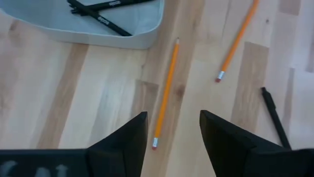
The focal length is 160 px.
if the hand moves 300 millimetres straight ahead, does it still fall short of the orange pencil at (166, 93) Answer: no
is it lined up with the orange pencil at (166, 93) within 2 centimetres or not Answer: no
